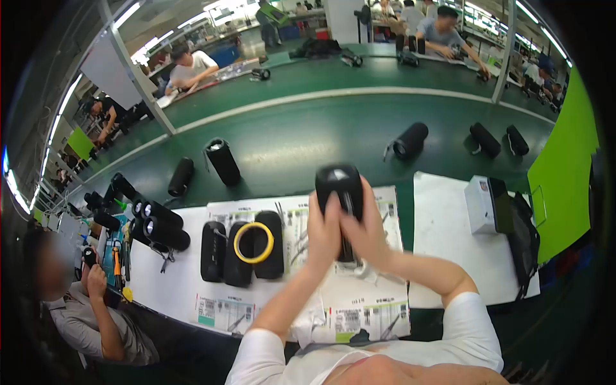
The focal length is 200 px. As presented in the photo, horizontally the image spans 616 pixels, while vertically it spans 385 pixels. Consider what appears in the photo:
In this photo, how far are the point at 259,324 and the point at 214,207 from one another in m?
0.39

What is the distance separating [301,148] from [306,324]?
52.2cm

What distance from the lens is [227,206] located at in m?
0.56

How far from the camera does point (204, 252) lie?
43.6 cm

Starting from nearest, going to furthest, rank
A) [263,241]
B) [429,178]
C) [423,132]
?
[263,241] → [429,178] → [423,132]

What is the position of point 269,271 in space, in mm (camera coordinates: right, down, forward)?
(-76, 164, 408)

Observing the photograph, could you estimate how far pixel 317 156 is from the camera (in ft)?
2.04

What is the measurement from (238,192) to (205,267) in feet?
0.88

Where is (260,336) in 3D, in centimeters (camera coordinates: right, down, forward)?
(-7.3, 23.2, 26.1)

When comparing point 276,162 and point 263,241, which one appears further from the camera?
point 276,162

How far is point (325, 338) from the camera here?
0.34 metres

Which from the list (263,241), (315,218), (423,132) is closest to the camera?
(315,218)

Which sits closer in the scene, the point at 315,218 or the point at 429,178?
the point at 315,218

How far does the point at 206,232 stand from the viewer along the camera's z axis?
45.9 cm

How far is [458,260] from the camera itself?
0.37 metres

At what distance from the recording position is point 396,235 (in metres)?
0.44

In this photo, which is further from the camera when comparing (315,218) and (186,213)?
(186,213)

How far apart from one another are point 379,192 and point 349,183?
0.25m

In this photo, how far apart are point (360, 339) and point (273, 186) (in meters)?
0.47

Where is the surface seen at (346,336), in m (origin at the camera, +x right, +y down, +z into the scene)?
(0.090, 0.298, 0.336)

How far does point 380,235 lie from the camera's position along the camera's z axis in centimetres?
27.1

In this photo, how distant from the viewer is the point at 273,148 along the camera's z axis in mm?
677

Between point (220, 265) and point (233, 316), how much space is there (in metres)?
0.13
